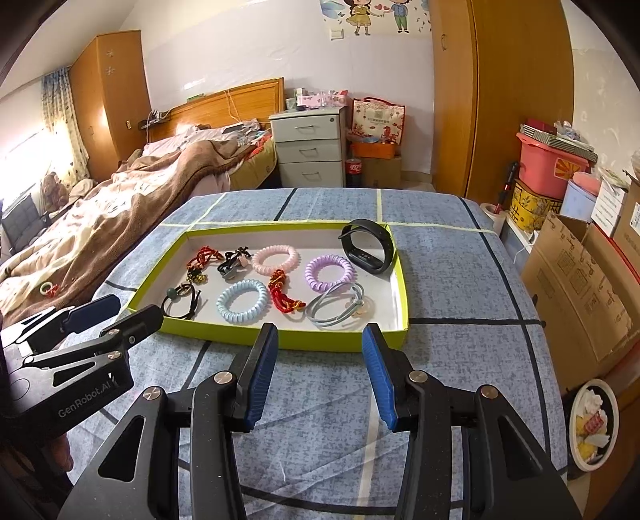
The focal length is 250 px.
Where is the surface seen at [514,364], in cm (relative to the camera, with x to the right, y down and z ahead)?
(17.4, 8.5, 15.5)

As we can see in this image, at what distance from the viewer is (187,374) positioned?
0.182 metres

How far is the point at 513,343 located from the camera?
0.170 meters

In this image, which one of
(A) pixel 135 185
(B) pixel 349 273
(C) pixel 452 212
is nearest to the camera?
(B) pixel 349 273

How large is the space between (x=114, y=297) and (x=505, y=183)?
1.243m

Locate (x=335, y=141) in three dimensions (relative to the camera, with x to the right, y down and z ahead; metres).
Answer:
(0.092, -0.704, 1.226)

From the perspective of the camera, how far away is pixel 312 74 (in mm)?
1334

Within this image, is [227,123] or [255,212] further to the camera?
[227,123]

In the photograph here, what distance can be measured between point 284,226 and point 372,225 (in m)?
0.113

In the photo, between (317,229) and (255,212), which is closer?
(317,229)

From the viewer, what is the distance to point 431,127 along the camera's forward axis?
1.397 m

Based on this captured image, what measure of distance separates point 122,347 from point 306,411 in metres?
0.131

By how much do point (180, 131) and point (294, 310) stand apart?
2.247m

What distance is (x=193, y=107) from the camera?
1.528 m

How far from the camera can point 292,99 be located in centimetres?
142.6

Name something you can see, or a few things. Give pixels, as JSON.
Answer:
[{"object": "shallow green-rimmed tray", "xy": [284, 339]}, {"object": "black smart band", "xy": [366, 246]}, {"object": "pink bin", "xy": [548, 164]}]

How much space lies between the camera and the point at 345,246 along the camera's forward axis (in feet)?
0.910

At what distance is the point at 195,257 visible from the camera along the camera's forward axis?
30.5cm
